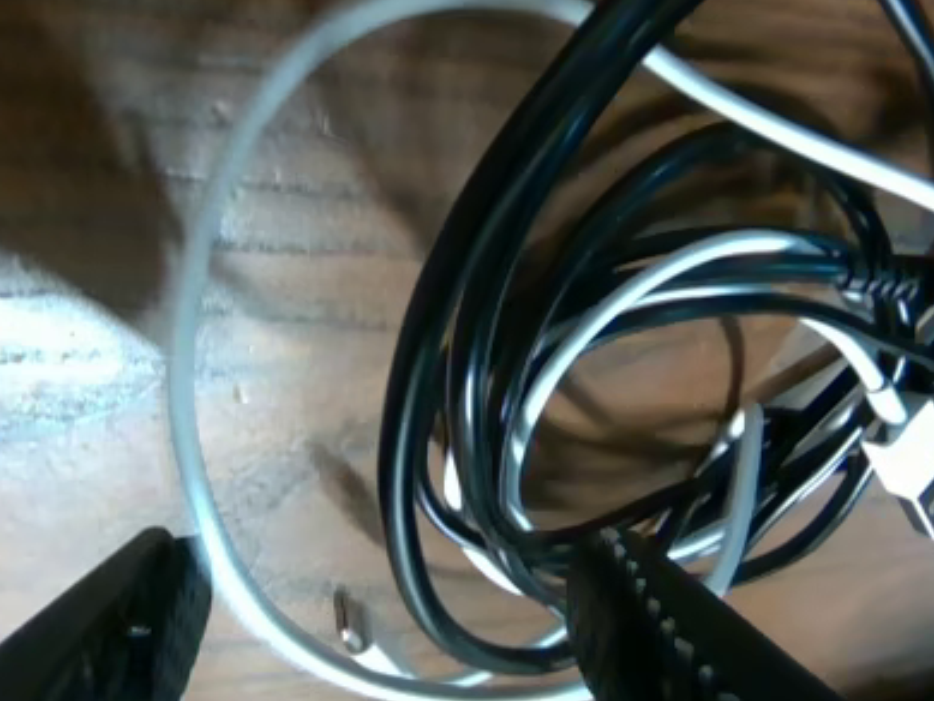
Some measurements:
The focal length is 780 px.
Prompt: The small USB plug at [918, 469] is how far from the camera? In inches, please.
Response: 5.5 in

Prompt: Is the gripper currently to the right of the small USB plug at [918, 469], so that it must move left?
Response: No

